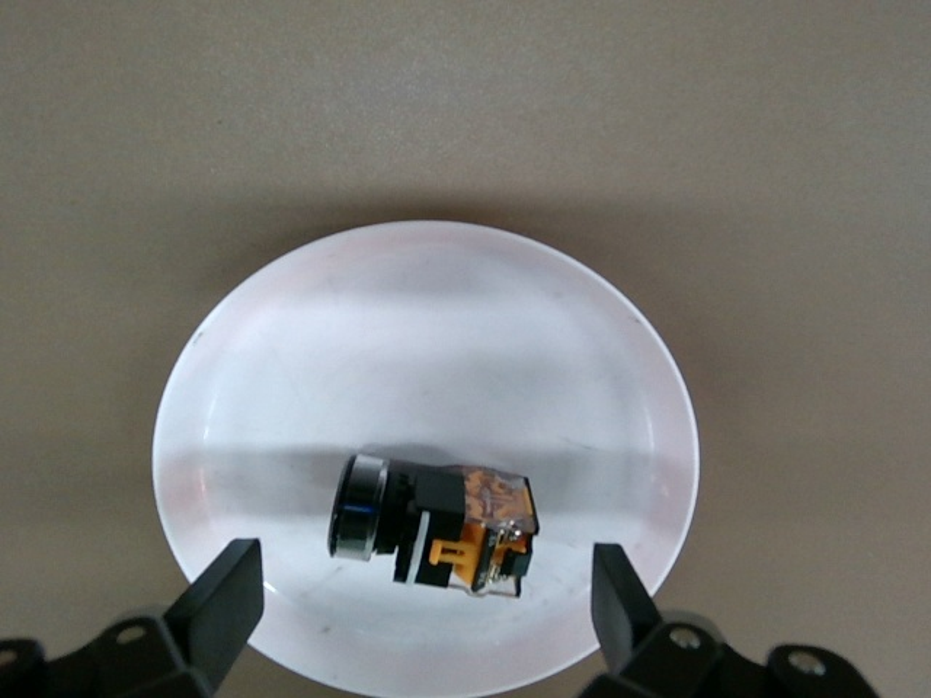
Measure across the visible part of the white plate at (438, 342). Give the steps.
Actual size ≈ 18.3 cm
Edge pixels: (155, 466), (697, 452)
Size in pixels = √((697 - 155)² + (466 - 452)²) = 542 px
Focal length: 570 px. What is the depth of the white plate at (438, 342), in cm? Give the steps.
Depth = focal length · actual size / size in pixels = 570 · 18.3 / 542 = 19.2 cm
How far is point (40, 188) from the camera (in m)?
0.180
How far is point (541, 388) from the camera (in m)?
0.203
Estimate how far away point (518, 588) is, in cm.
19.2
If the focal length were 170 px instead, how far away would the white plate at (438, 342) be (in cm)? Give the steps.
Depth = focal length · actual size / size in pixels = 170 · 18.3 / 542 = 5.7 cm
